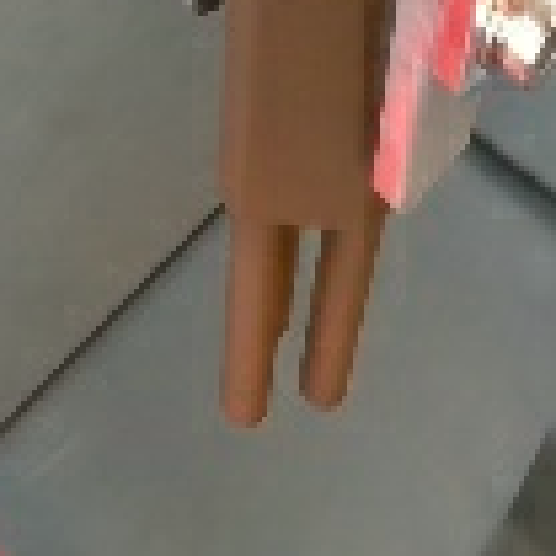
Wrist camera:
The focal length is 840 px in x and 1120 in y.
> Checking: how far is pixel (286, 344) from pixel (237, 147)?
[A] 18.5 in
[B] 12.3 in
[B] 12.3 in
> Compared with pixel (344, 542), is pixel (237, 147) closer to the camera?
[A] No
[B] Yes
[B] Yes
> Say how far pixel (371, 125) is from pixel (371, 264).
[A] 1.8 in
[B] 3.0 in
[A] 1.8 in
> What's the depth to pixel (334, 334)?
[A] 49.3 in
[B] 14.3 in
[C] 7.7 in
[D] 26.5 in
[C] 7.7 in
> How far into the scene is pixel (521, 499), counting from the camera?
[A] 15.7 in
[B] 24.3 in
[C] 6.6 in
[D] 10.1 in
[A] 15.7 in
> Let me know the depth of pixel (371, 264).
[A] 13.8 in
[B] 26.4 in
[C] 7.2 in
[C] 7.2 in
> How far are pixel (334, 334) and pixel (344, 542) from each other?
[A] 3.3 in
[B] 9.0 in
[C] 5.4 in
[B] 9.0 in
